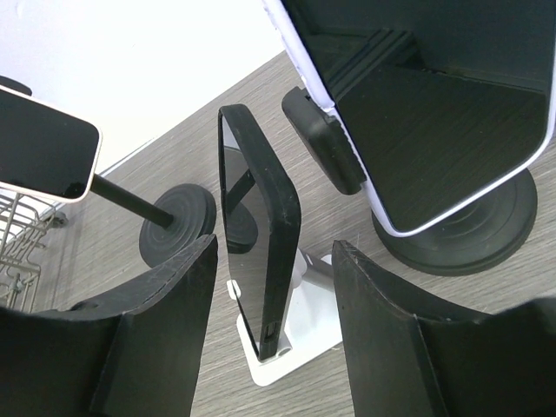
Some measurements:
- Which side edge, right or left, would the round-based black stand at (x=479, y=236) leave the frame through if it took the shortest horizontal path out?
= right
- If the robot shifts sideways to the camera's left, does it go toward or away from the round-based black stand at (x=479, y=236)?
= away from
